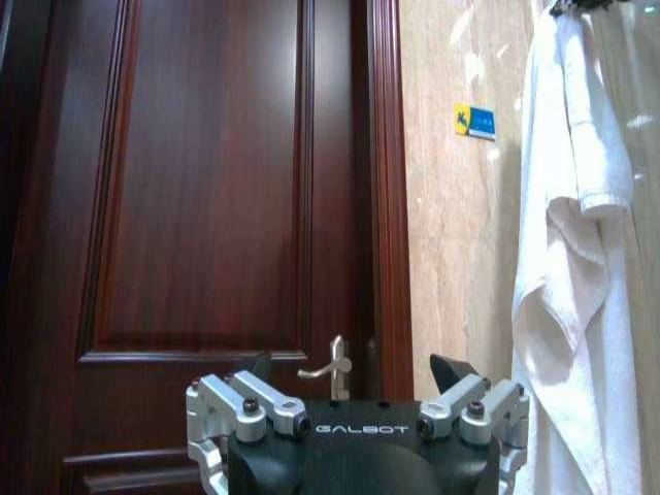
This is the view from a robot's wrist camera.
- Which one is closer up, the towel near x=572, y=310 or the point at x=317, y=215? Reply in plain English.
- Between the towel near x=572, y=310 and the point at x=317, y=215, the one more in the foreground is the towel near x=572, y=310.
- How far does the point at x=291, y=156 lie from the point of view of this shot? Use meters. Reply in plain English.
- From the viewpoint of this photo, the point at x=291, y=156 is 0.791 m away.
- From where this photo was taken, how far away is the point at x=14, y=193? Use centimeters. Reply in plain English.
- Relative to the camera, the point at x=14, y=193 sits at a depth of 59.8 cm.
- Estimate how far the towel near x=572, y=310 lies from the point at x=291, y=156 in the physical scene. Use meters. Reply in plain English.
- The point at x=291, y=156 and the towel near x=572, y=310 are 0.619 m apart.
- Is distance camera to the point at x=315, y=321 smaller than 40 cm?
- nope
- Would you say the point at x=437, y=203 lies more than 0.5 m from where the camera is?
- yep
